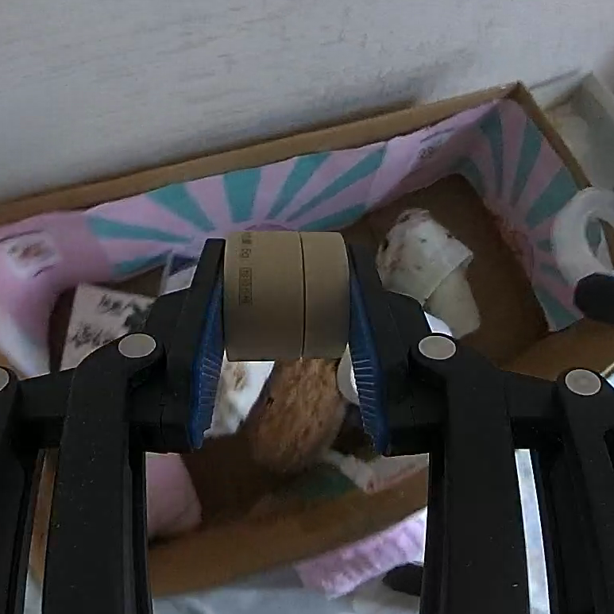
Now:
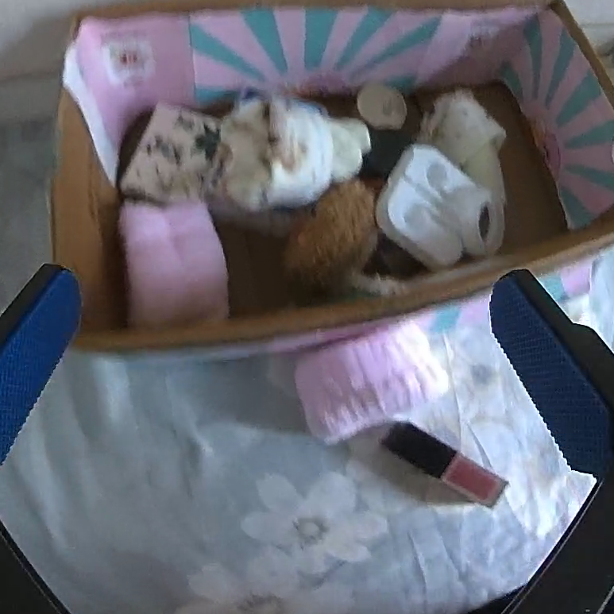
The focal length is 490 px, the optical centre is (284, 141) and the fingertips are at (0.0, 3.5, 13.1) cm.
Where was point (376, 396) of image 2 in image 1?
[369, 561]
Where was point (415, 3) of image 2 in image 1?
[354, 140]
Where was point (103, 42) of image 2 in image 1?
out of view
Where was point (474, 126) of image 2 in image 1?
[436, 254]
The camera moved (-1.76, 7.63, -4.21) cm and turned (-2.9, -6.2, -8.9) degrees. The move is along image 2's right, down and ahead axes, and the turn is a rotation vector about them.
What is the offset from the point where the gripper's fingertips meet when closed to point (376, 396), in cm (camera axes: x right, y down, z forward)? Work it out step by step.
Match in image 1: (369, 561)
Lens distortion: too large to triangulate
Estimated depth ≈ 22.6 cm
Right of the camera ≈ 4.7 cm
Down from the camera ≈ 13.2 cm
Offset = (right, down, depth) − fingertips = (4.7, 13.2, 22.6) − (0.0, 3.5, 13.1) = (4.7, 9.7, 9.5) cm
Would closing now pinch that exact spot? no
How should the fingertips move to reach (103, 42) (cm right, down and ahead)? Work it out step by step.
Match in image 1: out of view, so can't triangulate
Estimated depth ≈ 26.2 cm
Right of the camera ≈ -10.3 cm
Down from the camera ≈ -5.6 cm
Offset = (right, down, depth) − fingertips = (-10.3, -5.6, 26.2) − (0.0, 3.5, 13.1) = (-10.3, -9.1, 13.1) cm
Would closing now pinch that exact spot? no
